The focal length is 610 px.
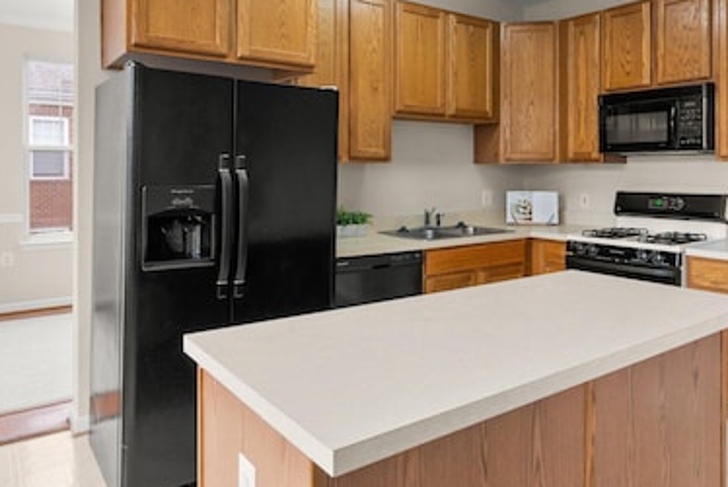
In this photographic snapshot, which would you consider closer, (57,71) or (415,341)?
(415,341)

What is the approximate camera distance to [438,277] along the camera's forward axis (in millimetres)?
3601

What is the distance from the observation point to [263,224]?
267 cm

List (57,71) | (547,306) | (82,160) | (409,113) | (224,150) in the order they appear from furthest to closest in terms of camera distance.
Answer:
(57,71) → (409,113) → (82,160) → (224,150) → (547,306)

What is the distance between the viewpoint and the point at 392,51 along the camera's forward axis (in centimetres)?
375

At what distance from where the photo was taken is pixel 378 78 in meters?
3.71

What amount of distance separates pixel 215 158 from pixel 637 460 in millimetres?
1849

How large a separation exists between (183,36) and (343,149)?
1.17 m

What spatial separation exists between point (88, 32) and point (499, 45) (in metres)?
2.63

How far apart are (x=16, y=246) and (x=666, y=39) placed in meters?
5.54

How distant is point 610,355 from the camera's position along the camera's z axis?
4.33 feet

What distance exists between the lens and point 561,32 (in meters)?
4.02

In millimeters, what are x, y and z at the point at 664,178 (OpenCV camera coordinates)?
(2002, -432, 3844)

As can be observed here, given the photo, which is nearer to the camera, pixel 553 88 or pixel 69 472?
pixel 69 472

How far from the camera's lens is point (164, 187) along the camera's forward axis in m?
2.45

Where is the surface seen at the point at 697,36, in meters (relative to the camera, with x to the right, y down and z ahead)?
(1.94, -1.20, 3.25)

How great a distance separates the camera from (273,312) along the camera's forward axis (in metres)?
2.76

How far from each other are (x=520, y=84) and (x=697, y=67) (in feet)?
4.04

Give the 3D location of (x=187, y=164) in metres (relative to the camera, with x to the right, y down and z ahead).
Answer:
(-0.69, -0.32, 2.47)

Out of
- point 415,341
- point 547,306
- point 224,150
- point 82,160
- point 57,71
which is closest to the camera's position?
point 415,341

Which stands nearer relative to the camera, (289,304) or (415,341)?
(415,341)

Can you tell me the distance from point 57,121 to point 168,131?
13.5 feet

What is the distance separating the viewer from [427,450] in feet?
3.92
